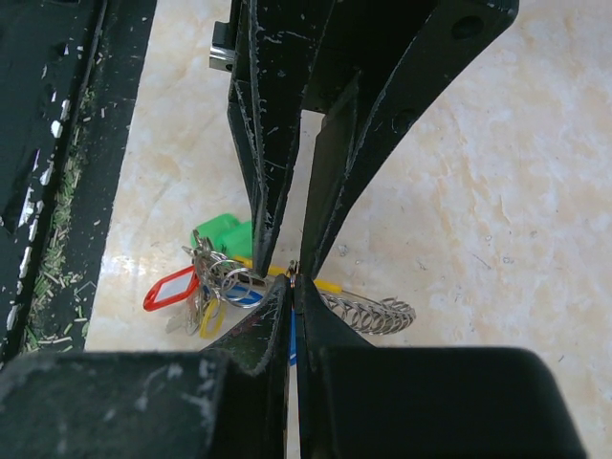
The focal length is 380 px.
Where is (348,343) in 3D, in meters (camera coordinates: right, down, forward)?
(0.009, 0.024, 0.081)

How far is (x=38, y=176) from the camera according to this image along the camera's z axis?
0.24 meters

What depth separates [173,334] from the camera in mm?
245

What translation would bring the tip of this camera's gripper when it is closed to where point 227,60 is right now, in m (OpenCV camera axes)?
(-0.030, -0.093, 0.009)

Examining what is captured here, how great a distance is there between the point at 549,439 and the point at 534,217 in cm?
35.1

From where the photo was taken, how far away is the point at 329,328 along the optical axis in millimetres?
91

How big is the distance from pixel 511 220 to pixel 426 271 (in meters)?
0.10

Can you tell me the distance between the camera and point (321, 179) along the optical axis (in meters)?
0.15

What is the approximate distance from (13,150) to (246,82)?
0.641 feet

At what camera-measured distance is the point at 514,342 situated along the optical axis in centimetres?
30.0

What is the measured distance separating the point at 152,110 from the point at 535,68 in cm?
35.6

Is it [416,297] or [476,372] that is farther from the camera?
[416,297]

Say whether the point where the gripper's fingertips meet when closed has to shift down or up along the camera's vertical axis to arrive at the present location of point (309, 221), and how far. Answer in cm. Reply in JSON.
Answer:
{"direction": "up", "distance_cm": 2.5}

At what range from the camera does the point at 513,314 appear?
30.5cm

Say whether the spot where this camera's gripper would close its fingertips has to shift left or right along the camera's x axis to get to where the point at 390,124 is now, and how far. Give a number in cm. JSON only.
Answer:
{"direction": "right", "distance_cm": 3.1}

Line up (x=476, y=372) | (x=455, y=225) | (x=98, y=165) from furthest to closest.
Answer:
1. (x=455, y=225)
2. (x=98, y=165)
3. (x=476, y=372)

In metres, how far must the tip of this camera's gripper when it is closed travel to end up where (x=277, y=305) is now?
0.04

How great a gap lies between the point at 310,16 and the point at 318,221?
0.07 m

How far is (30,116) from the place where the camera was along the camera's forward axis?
0.818 feet

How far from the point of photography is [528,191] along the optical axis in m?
0.33

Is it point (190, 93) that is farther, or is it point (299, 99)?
point (190, 93)

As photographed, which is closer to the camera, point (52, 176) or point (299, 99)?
point (299, 99)

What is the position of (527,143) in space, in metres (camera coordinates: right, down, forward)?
(0.205, -0.082, 0.343)

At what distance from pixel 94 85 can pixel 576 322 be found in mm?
436

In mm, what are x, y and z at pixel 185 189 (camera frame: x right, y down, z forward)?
(-85, -30, 265)

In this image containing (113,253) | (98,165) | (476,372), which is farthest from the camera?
(98,165)

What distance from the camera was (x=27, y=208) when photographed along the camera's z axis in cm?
23.8
